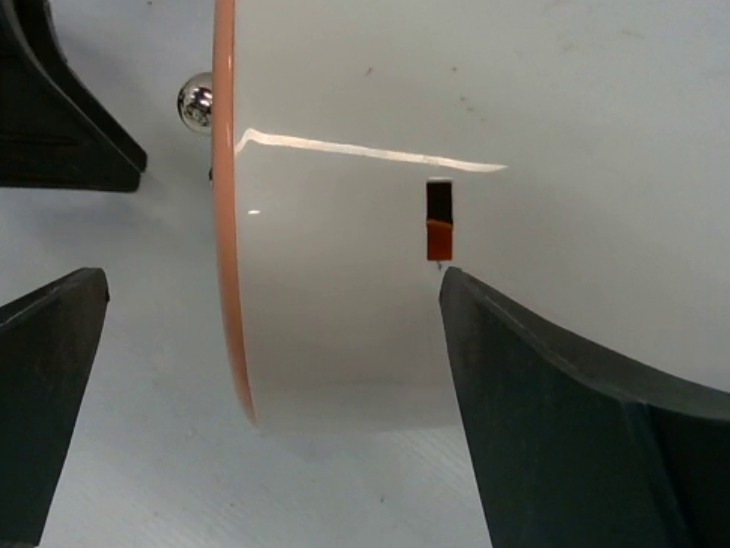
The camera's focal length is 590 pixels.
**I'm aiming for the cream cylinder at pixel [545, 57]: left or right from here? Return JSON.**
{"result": "right"}

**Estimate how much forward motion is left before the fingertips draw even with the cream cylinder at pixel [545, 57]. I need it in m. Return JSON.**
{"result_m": 0.06}

